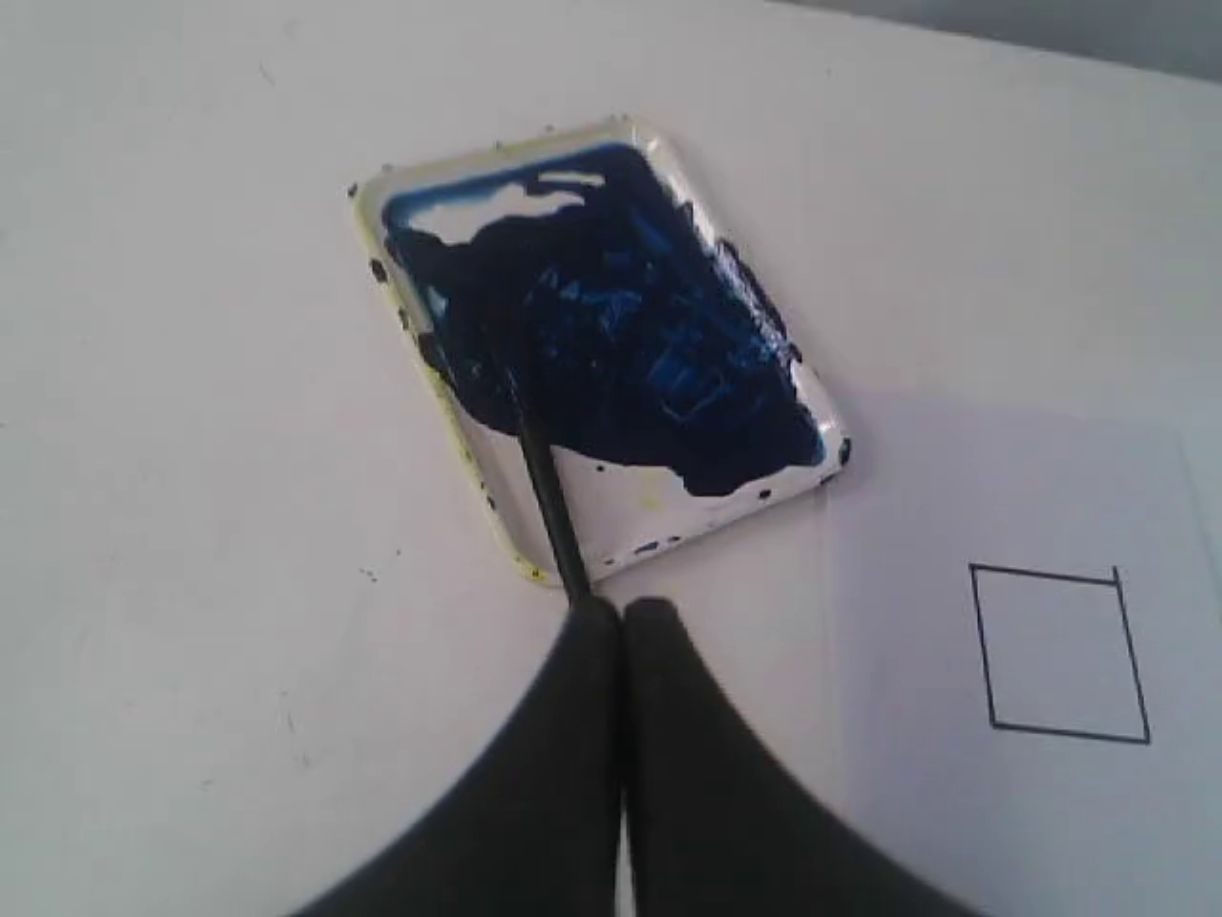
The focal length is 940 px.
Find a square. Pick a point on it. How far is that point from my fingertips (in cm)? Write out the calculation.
Where the fingertips would meet: pixel (623, 666), depth ≈ 12.0 cm
Square: pixel (1058, 658), depth ≈ 46.0 cm
Forward = object depth - fingertip depth = 46.0 - 12.0 = 34.0 cm
Right of the fingertips ≈ 21.5 cm
Down from the fingertips ≈ 8.6 cm
Distance = √(forward² + right² + down²) = √(34.0² + 21.5² + 8.6²) = 41.1 cm
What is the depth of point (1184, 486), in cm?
52.6
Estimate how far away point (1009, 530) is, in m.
0.49
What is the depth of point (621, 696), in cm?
9.9
